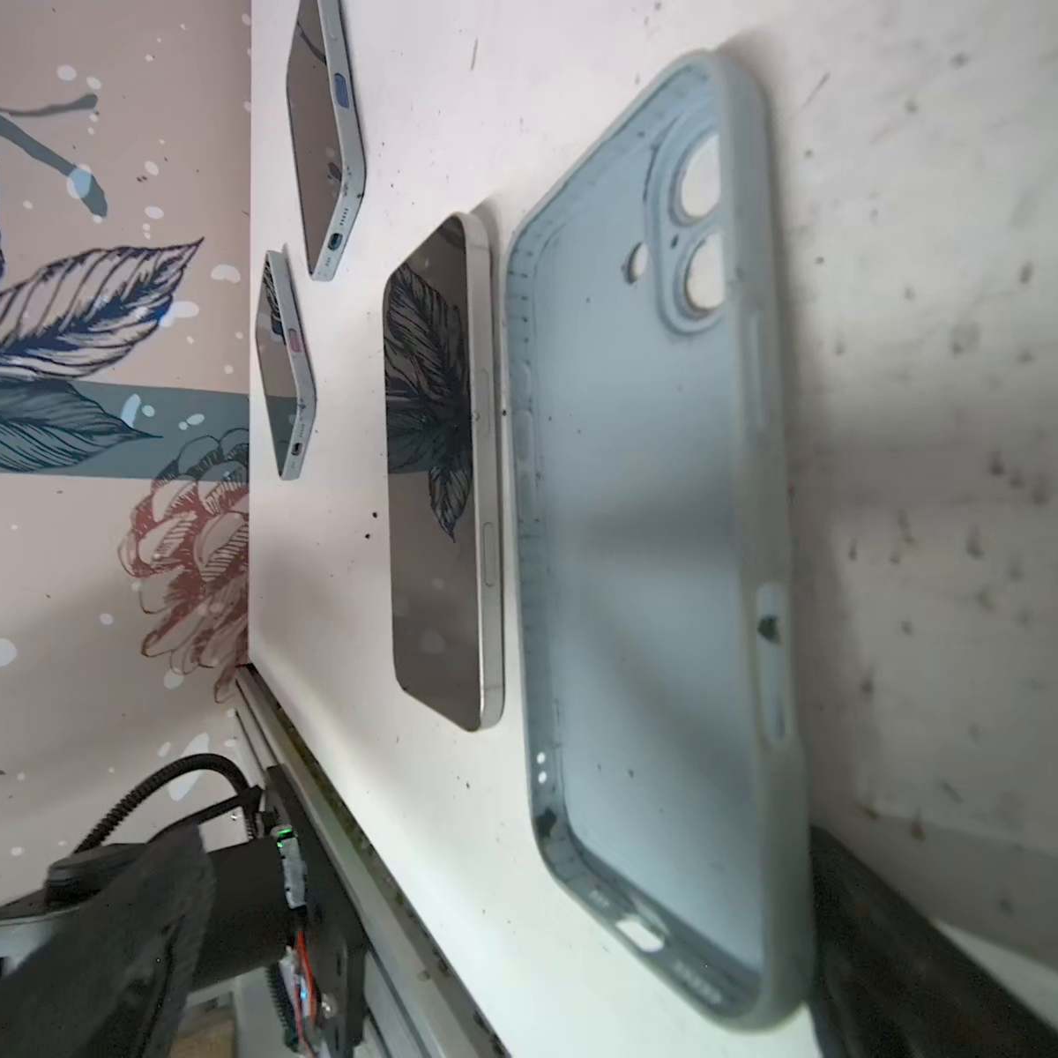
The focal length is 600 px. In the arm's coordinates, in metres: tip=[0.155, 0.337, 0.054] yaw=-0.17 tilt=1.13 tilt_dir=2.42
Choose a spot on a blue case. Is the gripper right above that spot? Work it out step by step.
Blue case: pixel (646, 387)
Where the gripper would land: (673, 803)
Error right in the picture ≈ -0.005 m
Error up in the picture ≈ 0.076 m
Picture right, in the arm's axes = (cos(yaw), sin(yaw)) = (cos(-0.17), sin(-0.17)) = (0.986, -0.169)
Picture up, in the arm's axes = (-sin(yaw), cos(yaw)) = (0.169, 0.986)
Move = error right · picture right + error up · picture up = -0.005 · (0.986, -0.169) + 0.076 · (0.169, 0.986) = (0.008, 0.076) m
New position = tip + move = (0.155, 0.337) + (0.008, 0.076) = (0.163, 0.413) m
Distance to move = √(0.008² + 0.076²) = 0.076 m
Lined up (within 0.02 m)? 0.076 ≥ 0.02, so no
